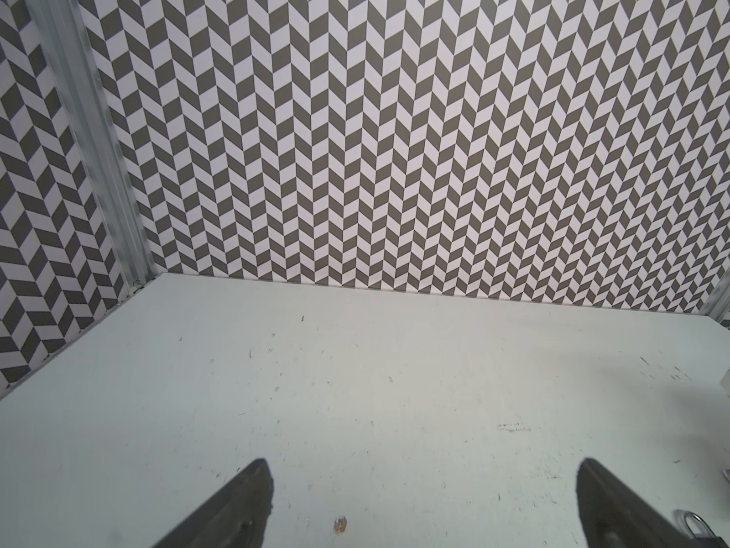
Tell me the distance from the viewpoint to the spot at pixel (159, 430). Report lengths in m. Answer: 0.320 m
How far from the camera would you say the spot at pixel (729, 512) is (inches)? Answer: 9.0 in
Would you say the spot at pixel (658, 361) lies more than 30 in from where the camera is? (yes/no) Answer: no
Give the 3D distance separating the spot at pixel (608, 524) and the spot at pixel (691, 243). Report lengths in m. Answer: 0.784 m
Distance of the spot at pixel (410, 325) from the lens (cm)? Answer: 49.3 cm
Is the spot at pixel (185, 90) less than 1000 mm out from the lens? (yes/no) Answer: yes
